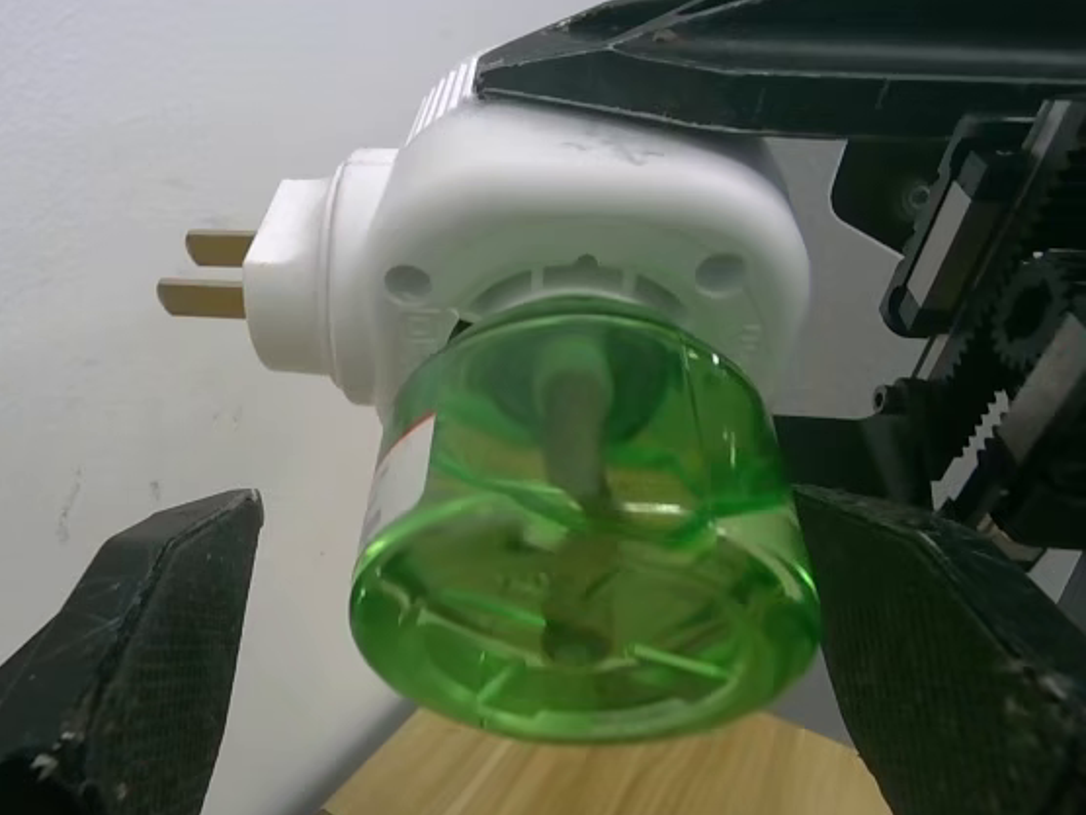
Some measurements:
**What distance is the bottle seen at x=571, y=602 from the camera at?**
8.0 centimeters

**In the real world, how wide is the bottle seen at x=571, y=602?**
4.6 centimeters

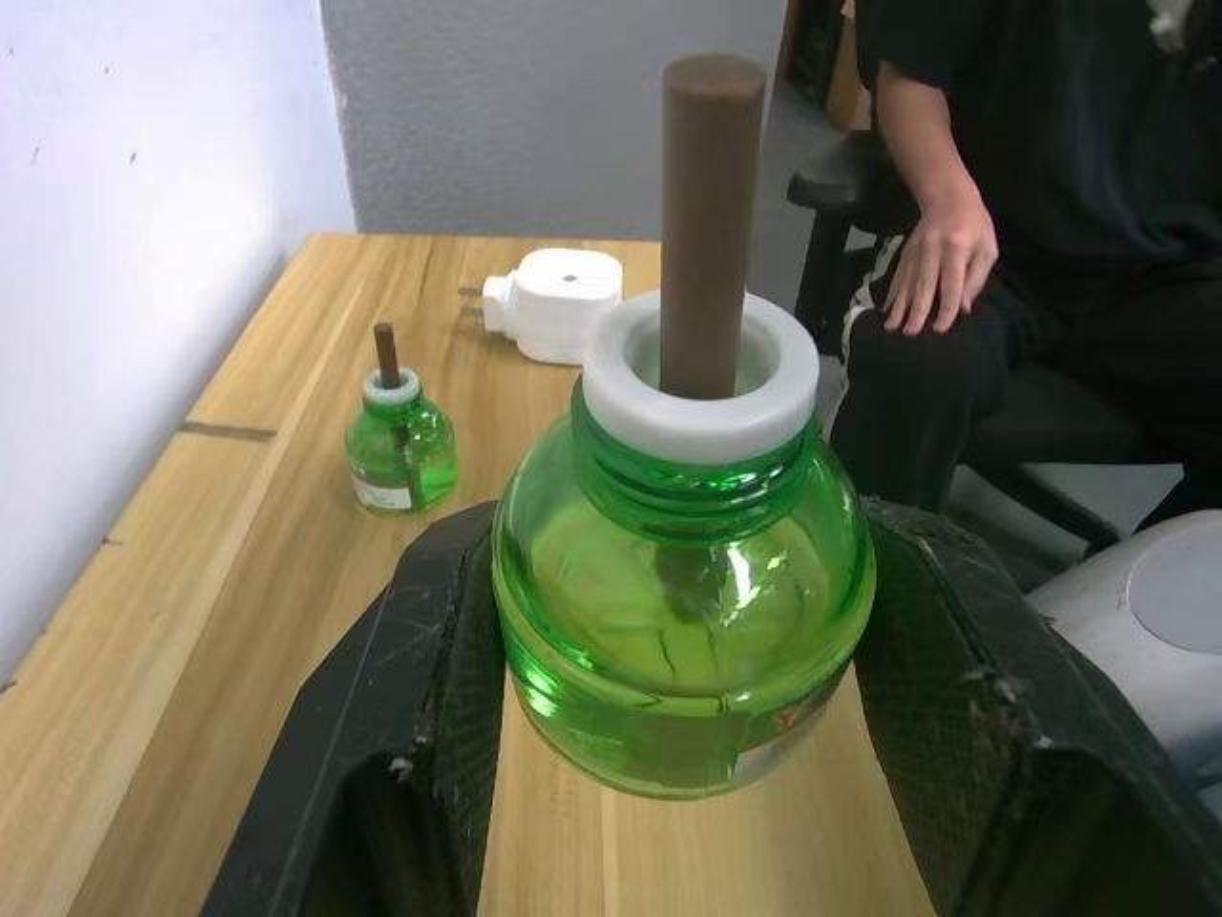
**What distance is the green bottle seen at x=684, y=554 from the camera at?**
6.9 centimeters

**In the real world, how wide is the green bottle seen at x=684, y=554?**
3.8 centimeters

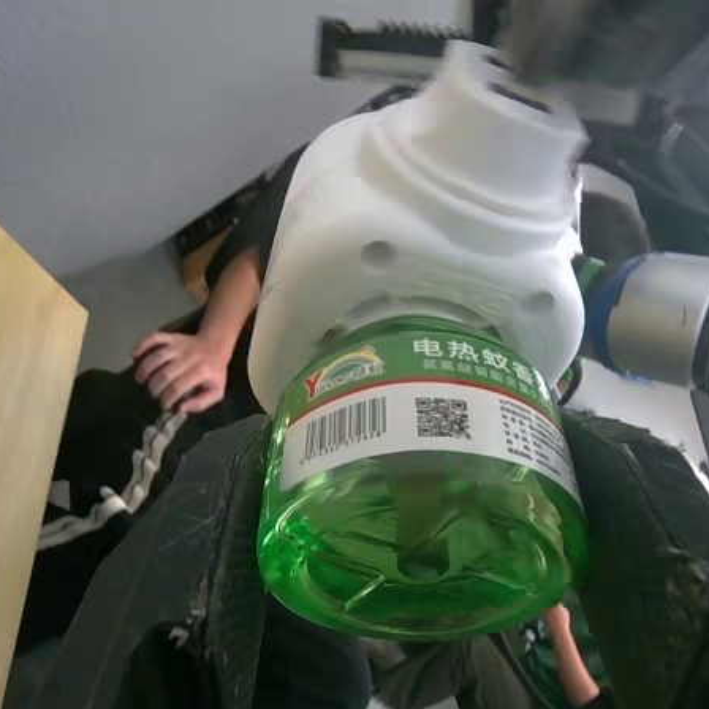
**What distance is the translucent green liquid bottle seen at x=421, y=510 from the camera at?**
7.0 centimeters

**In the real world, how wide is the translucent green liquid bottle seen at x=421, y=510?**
3.6 centimeters

